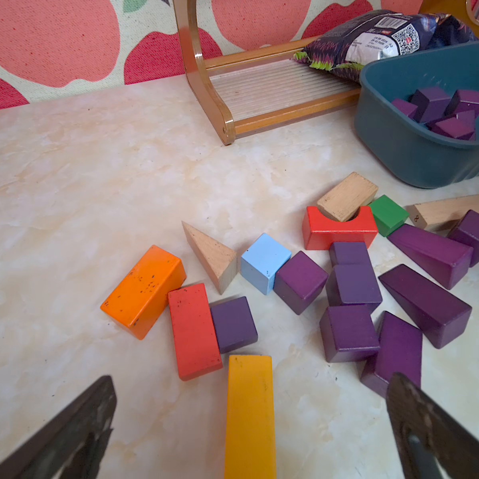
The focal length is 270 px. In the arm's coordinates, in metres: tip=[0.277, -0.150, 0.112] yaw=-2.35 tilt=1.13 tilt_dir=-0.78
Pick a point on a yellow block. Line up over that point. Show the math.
Yellow block: pixel (250, 431)
Where the gripper would land: (248, 414)
Offset right in the image ~ 0.001 m
Offset up in the image ~ -0.008 m
Image right, in the arm's axes = (cos(yaw), sin(yaw)) = (cos(-2.35), sin(-2.35)) = (-0.703, -0.711)
Image up, in the arm's axes = (-sin(yaw), cos(yaw)) = (0.711, -0.703)
Move = offset right * image right + offset up * image up = 0.001 * (-0.703, -0.711) + (-0.008) * (0.711, -0.703) = (-0.006, 0.005) m
Target = tip + move = (0.277, -0.150) + (-0.006, 0.005) = (0.271, -0.145) m
Distance to move = sqrt((-0.006)**2 + 0.005**2) = 0.008 m
Lined up before moving (within 0.02 m)? 0.008 < 0.02, so yes
